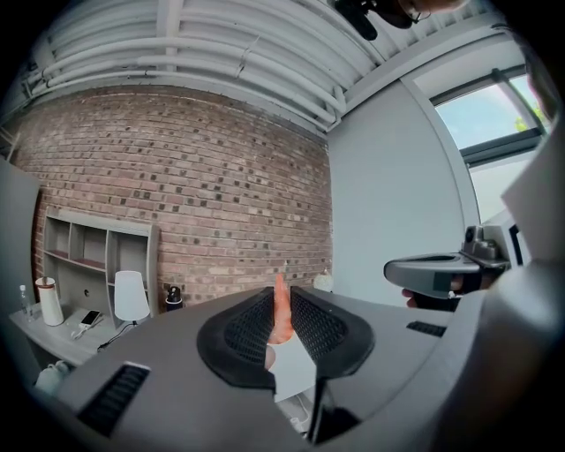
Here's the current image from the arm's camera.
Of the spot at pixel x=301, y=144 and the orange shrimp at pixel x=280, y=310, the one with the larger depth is the spot at pixel x=301, y=144.
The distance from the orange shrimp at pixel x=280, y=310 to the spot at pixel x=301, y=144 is 142.1 centimetres.
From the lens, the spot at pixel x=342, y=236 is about 119.8 centimetres away.
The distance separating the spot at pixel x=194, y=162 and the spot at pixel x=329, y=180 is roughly 124.5 centimetres.
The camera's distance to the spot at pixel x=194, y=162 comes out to 73.3 centimetres.
